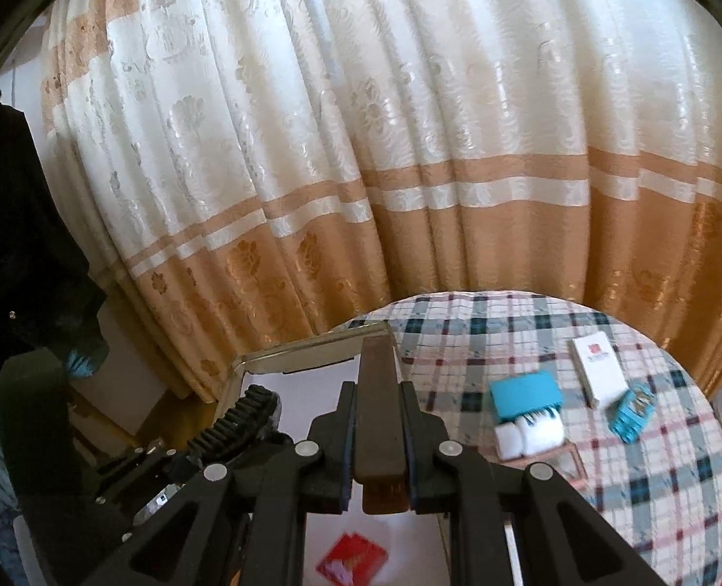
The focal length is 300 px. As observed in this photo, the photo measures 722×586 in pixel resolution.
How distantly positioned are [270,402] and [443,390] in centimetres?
18.8

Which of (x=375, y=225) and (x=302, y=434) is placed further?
(x=375, y=225)

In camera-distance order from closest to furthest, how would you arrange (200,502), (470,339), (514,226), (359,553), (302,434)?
1. (200,502)
2. (359,553)
3. (302,434)
4. (470,339)
5. (514,226)

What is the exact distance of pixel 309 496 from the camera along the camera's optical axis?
0.063 m

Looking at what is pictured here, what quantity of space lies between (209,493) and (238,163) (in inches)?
24.15

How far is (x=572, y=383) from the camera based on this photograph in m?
0.238

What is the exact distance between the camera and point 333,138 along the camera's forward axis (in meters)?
0.383

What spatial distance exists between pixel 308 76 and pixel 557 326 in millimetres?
459

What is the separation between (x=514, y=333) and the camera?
317mm

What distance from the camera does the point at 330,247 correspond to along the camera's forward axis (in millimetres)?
568

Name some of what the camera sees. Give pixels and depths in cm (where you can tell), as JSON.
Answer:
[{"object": "white bottle", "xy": [531, 433], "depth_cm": 18.8}, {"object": "checked tablecloth", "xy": [590, 416], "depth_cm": 20.3}, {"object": "teal box", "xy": [525, 396], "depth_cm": 22.1}, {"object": "small blue crate", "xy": [632, 413]}, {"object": "red packet", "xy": [350, 559], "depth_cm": 14.0}, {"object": "flat brown bar", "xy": [377, 406], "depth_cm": 9.7}]

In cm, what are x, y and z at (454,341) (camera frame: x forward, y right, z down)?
(34.1, 11.1, 5.7)

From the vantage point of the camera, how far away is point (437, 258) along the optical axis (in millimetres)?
451

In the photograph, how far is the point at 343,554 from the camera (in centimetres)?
14.5

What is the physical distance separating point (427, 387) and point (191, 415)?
1261 mm

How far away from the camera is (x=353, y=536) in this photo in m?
0.156

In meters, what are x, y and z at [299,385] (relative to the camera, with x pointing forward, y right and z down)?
(0.335, -0.072, 0.107)
